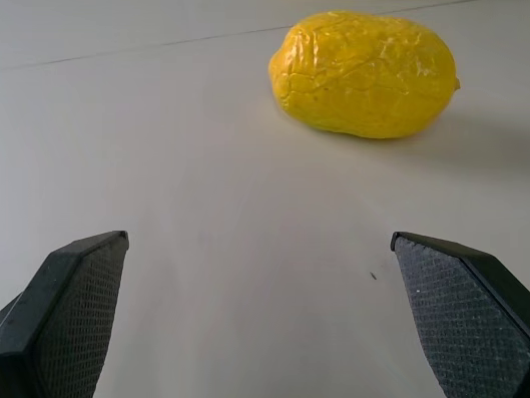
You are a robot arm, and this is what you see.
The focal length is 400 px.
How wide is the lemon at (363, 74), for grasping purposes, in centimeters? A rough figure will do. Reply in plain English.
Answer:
The lemon at (363, 74) has a width of 5 centimeters.
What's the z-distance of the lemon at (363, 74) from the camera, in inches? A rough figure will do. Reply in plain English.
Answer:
The lemon at (363, 74) lies at roughly 6 inches from the camera.
